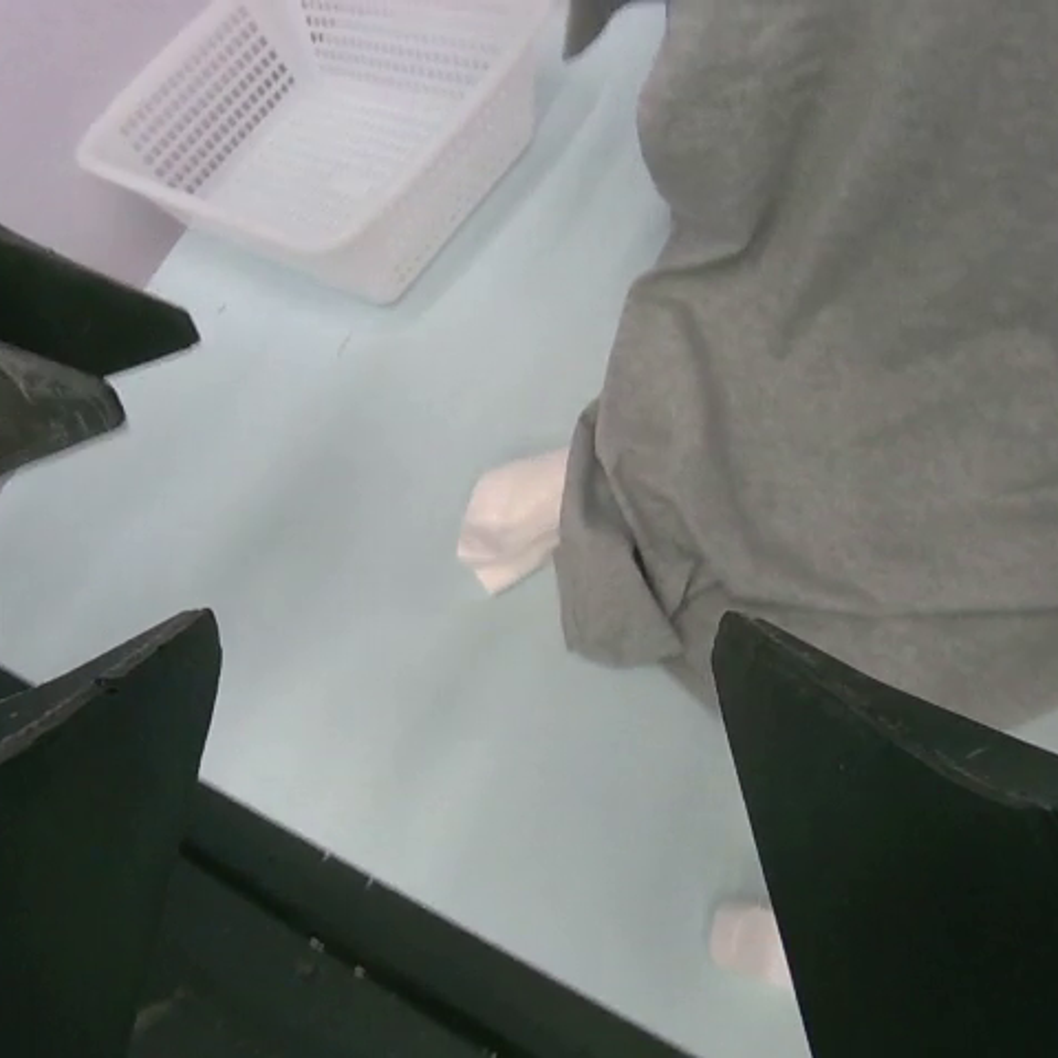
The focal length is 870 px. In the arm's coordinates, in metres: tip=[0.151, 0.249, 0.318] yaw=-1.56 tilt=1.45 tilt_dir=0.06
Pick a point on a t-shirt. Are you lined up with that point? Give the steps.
T-shirt: at (902, 331)
Where the gripper would land if it went straight down: (710, 897)
Offset right in the image ≈ 0.133 m
Offset up in the image ≈ 0.229 m
Image right, in the arm's axes = (cos(yaw), sin(yaw)) = (cos(-1.56), sin(-1.56)) = (0.011, -1.000)
Image up, in the arm's axes = (-sin(yaw), cos(yaw)) = (1.000, 0.011)
Move = offset right × image right + offset up × image up = 0.133 × (0.011, -1.000) + 0.229 × (1.000, 0.011) = (0.230, -0.130) m
Target = tip + move = (0.151, 0.249) + (0.230, -0.130) = (0.381, 0.119) m
Length of the move = √(0.230² + (-0.130)²) = 0.264 m
Lined up (within 0.02 m)? 0.264 ≥ 0.02, so no
